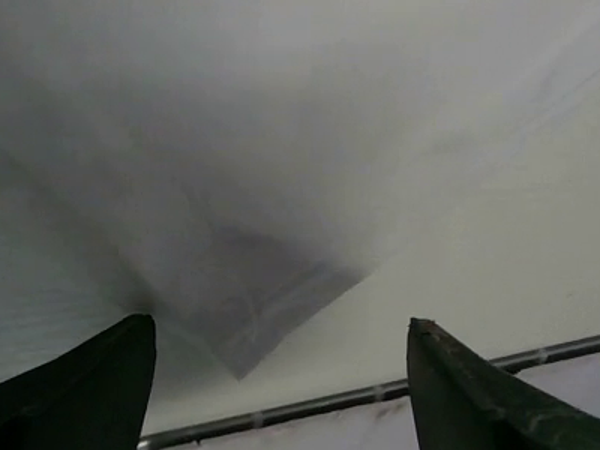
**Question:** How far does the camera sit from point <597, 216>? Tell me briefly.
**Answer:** Maybe 211 millimeters.

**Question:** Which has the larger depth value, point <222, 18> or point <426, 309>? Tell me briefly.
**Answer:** Point <426, 309> is deeper.

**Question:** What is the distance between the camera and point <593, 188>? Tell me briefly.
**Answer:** 197 millimeters or so.

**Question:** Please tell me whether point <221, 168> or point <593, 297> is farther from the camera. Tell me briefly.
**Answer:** Point <593, 297> is further.

